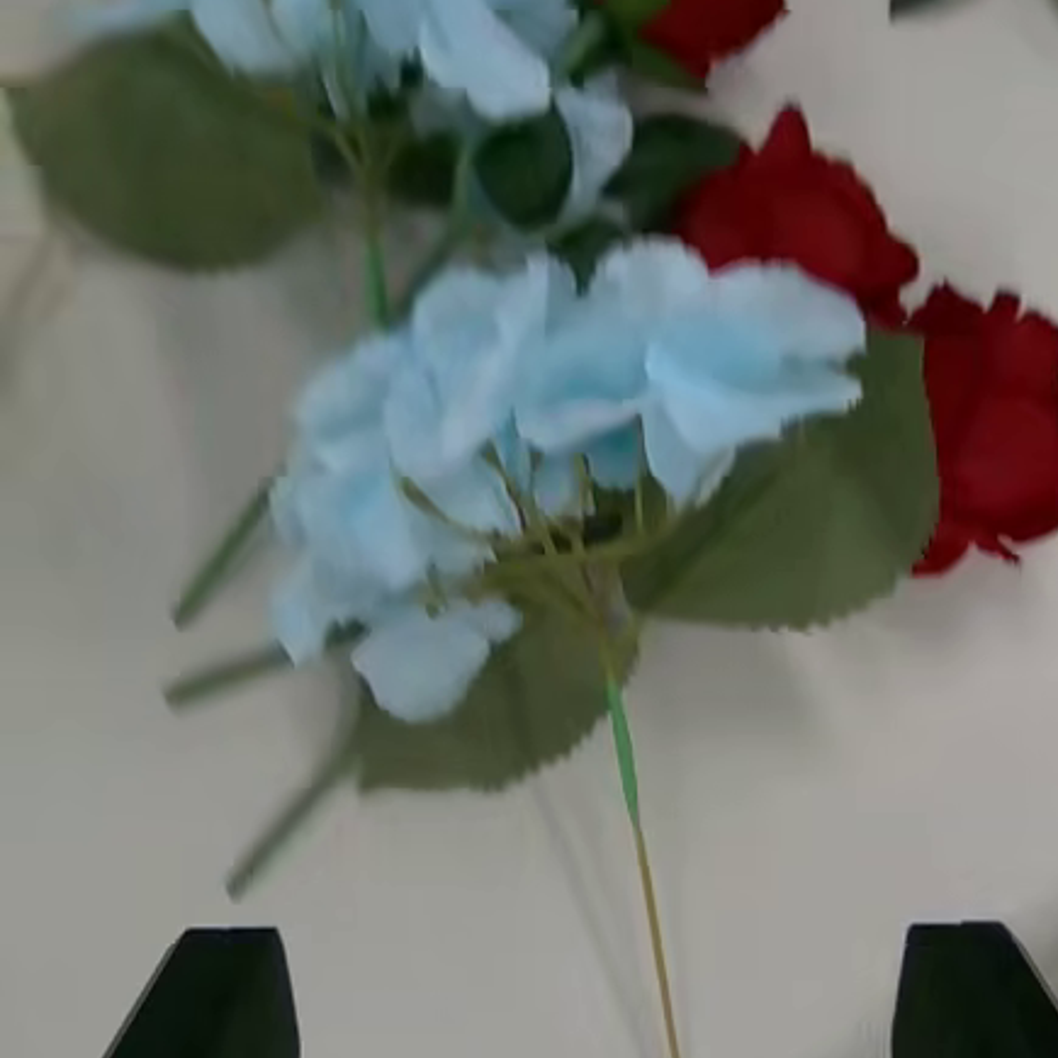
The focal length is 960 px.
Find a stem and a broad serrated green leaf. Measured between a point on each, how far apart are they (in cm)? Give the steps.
Stem: pixel (614, 696), depth ≈ 30.6 cm
Broad serrated green leaf: pixel (147, 144), depth ≈ 32.8 cm
Difference across the image ≈ 24.5 cm
Depth difference = 32.8 - 30.6 = 2.2 cm
Total distance = sqrt(difference across the image^2 + depth difference^2) = sqrt(24.5^2 + 2.2^2) = 24.6 cm
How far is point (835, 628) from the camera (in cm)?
32.8
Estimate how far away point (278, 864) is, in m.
0.322
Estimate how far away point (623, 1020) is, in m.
0.314
